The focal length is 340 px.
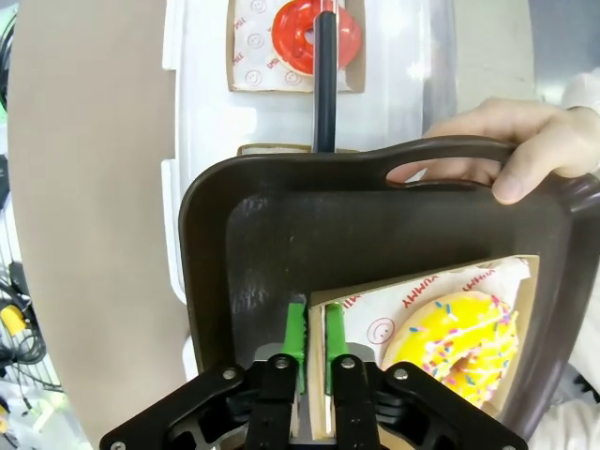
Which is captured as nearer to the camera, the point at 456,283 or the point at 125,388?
the point at 456,283

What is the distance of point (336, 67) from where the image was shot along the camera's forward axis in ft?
0.603

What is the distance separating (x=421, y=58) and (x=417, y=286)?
313 mm

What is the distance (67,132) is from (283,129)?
268 mm

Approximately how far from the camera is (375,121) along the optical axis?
36.8 cm

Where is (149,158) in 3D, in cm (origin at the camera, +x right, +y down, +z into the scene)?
(-17.6, -8.6, 36.2)

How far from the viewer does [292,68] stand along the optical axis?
1.095ft

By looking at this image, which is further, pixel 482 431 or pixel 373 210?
pixel 373 210

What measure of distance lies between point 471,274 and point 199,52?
0.339 metres

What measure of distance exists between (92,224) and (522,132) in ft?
1.466

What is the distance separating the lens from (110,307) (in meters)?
0.403

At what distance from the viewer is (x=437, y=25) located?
1.118 ft

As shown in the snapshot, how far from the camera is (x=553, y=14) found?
376 millimetres

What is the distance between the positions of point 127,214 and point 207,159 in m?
0.121

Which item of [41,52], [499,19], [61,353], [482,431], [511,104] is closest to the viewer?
[482,431]

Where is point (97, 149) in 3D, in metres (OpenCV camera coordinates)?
(-0.244, -0.101, 0.348)

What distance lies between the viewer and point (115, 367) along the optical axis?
0.428 meters

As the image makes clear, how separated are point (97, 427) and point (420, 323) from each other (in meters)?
0.595

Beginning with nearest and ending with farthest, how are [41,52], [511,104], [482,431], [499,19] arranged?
[482,431], [511,104], [41,52], [499,19]

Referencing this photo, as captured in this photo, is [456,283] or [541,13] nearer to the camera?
[456,283]

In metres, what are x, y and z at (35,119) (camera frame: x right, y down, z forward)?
(-0.340, -0.146, 0.322)

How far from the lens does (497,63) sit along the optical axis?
0.389 meters

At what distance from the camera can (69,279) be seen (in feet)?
1.261
